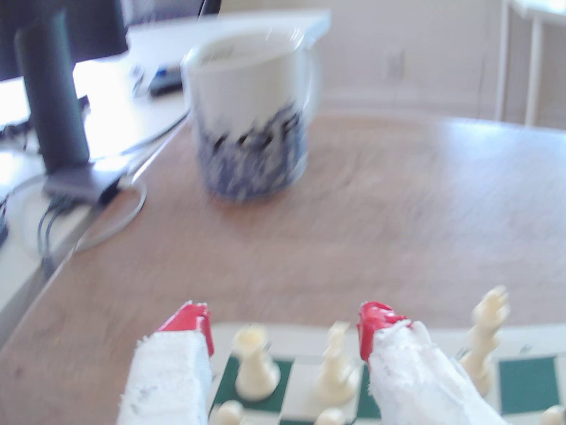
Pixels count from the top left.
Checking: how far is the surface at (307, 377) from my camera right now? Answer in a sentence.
The surface at (307, 377) has a depth from the camera of 249 mm.
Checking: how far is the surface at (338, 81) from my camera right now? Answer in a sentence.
The surface at (338, 81) has a depth from the camera of 1970 mm.
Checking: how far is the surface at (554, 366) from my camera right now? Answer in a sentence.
The surface at (554, 366) has a depth from the camera of 222 mm.
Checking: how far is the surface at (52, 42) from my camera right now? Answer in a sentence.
The surface at (52, 42) has a depth from the camera of 400 mm.
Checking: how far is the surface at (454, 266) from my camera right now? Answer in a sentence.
The surface at (454, 266) has a depth from the camera of 306 mm.
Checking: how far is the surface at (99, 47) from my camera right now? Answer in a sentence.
The surface at (99, 47) has a depth from the camera of 456 mm.
